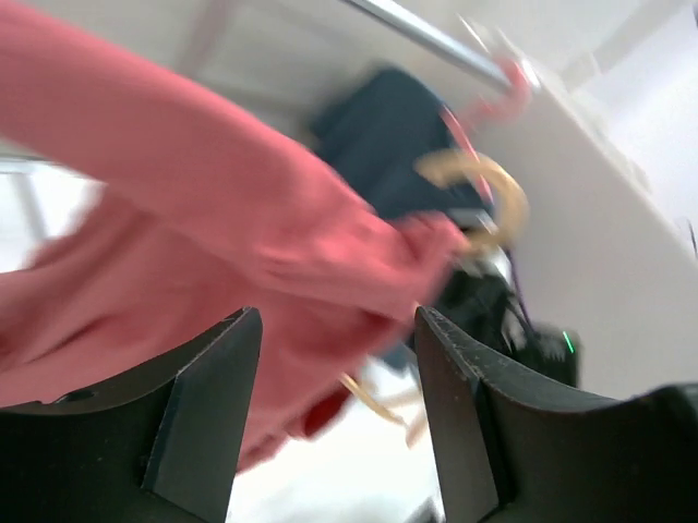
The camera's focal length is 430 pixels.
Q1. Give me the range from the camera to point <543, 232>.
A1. 76.6cm

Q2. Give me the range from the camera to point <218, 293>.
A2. 31.7cm

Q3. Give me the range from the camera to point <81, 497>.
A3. 5.8cm

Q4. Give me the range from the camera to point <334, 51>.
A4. 74.8cm

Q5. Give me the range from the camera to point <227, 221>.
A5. 24.3cm

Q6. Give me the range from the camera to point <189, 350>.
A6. 10.2cm

